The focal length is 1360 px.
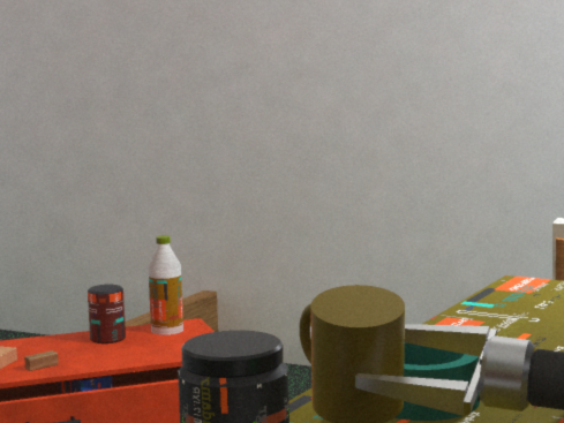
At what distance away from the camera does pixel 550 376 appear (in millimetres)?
1085

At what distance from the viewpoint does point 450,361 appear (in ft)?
4.281

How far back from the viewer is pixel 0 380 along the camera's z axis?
2.589 metres

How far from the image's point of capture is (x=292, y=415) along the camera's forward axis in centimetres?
126.1

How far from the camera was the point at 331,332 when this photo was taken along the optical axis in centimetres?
110.7

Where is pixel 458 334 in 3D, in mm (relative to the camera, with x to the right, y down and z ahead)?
(151, 105, 1165)

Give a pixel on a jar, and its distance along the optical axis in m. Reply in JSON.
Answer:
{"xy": [234, 401], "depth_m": 0.944}

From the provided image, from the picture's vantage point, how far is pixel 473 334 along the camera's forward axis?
3.807ft

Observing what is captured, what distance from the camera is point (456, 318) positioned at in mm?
1575

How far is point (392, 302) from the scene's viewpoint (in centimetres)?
113.7

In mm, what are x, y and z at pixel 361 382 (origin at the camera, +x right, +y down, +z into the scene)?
(65, 138, 1107)

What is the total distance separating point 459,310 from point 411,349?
12.10 inches

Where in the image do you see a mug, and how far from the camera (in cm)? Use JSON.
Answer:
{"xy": [351, 349], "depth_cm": 110.6}
